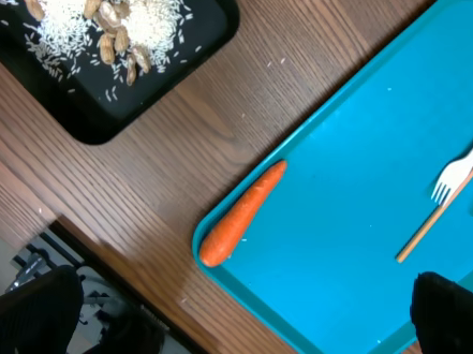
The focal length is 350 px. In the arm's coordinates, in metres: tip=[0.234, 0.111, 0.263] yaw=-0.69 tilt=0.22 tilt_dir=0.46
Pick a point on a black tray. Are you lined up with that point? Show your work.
Black tray: at (92, 117)
Where the gripper would land: (223, 127)
Error right in the image ≈ -0.130 m
Error up in the image ≈ 0.011 m
Image right, in the arm's axes = (cos(yaw), sin(yaw)) = (cos(-0.69), sin(-0.69)) = (0.771, -0.637)
Image up, in the arm's axes = (-sin(yaw), cos(yaw)) = (0.637, 0.771)
Move = error right × image right + error up × image up = -0.130 × (0.771, -0.637) + 0.011 × (0.637, 0.771) = (-0.093, 0.091) m
Goal = tip + move = (0.234, 0.111) + (-0.093, 0.091) = (0.141, 0.202) m
Distance to move = √((-0.093)² + 0.091²) = 0.130 m
Lined up (within 0.02 m)? 0.130 ≥ 0.02, so no
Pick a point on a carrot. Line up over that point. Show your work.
Carrot: at (219, 245)
Where the gripper would land: (223, 127)
Error right in the image ≈ -0.006 m
Error up in the image ≈ -0.118 m
Image right, in the arm's axes = (cos(yaw), sin(yaw)) = (cos(-0.69), sin(-0.69)) = (0.771, -0.637)
Image up, in the arm's axes = (-sin(yaw), cos(yaw)) = (0.637, 0.771)
Move = error right × image right + error up × image up = -0.006 × (0.771, -0.637) + (-0.118) × (0.637, 0.771) = (-0.080, -0.087) m
Goal = tip + move = (0.234, 0.111) + (-0.080, -0.087) = (0.154, 0.024) m
Distance to move = √((-0.080)² + (-0.087)²) = 0.118 m
Lined up already (within 0.02 m)? 0.118 ≥ 0.02, so no
